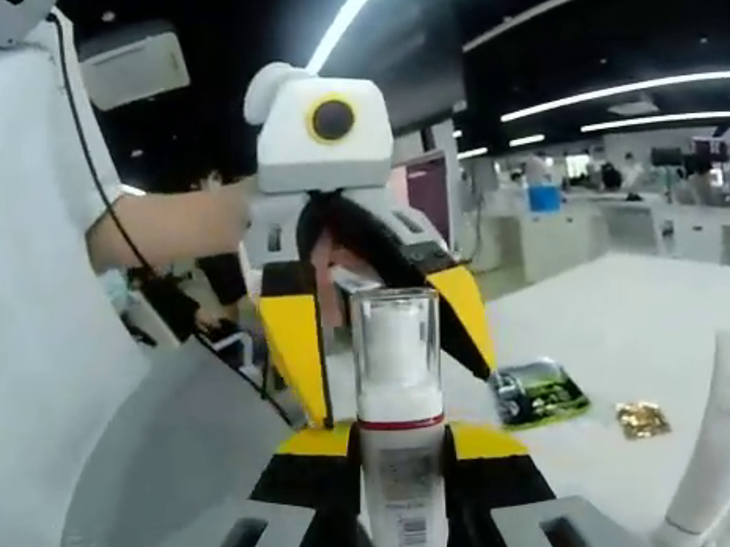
Question: Can you tell how much farther the camera is from point (526, 275) than from point (375, 49) in cm? Number only.
Answer: 233

Question: Answer this for the image: point (461, 80) closer to the camera than point (411, 497)?
Answer: no

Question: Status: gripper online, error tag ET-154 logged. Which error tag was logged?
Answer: The logged error tag is ET-154.

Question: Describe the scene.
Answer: A gripper with black and yellow fingers holds a bottle with a clear cap, and another similar gripper faces it from across the bottle. A green and black packet and a small gold packet lie on a white table to the right. Behind them is a large room with a dark ceiling, bright strip lights and white furniture.

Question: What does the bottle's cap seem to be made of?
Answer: It seems to be made of clear plastic.

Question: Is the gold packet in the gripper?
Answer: No, it's on the table.

